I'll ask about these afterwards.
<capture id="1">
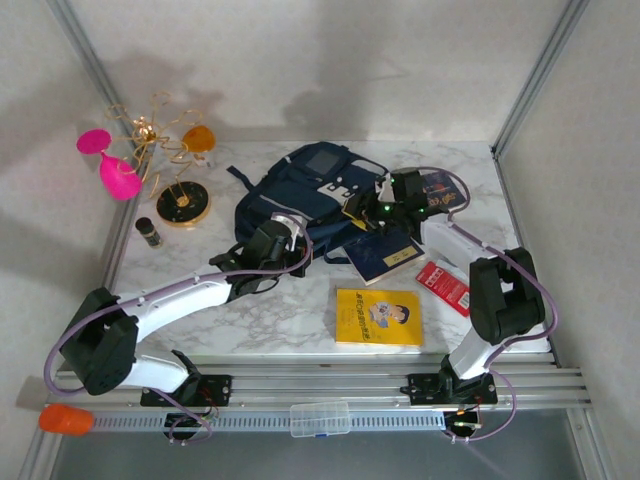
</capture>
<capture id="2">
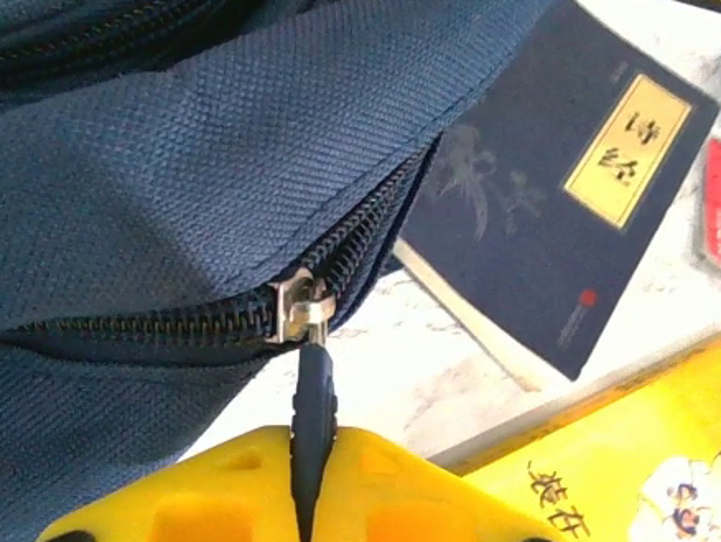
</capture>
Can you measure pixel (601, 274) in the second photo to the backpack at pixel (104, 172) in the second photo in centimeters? 24.2 cm.
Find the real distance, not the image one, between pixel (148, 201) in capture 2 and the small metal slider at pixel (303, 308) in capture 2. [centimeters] 3.1 cm.
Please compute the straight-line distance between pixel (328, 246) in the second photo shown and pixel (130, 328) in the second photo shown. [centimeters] 3.3 cm.
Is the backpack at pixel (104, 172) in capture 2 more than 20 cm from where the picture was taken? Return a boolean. False
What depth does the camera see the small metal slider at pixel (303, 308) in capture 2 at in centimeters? 9.6 cm.
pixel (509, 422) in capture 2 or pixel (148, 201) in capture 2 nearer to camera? Pixel (148, 201) in capture 2.
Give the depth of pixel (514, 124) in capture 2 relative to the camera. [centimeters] 29.2 cm.
